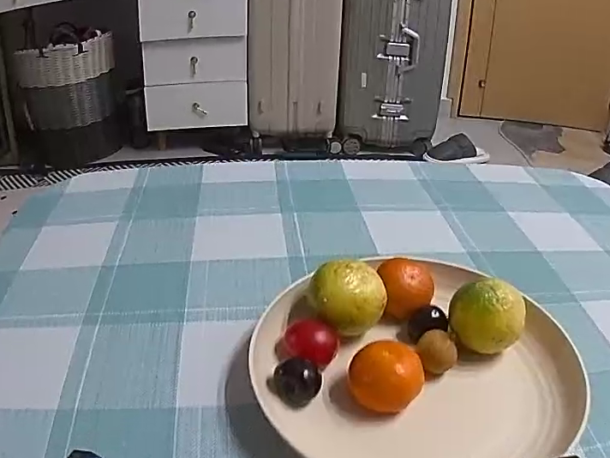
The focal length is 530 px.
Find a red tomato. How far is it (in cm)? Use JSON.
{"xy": [310, 341], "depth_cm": 30.0}
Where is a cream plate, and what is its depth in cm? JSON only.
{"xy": [475, 447], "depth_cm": 27.3}
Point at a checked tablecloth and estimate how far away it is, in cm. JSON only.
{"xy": [184, 301], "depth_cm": 36.6}
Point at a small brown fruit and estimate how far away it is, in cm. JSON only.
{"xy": [438, 352], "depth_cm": 30.3}
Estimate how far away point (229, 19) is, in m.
1.464
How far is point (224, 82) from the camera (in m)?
1.599
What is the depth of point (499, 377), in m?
0.315
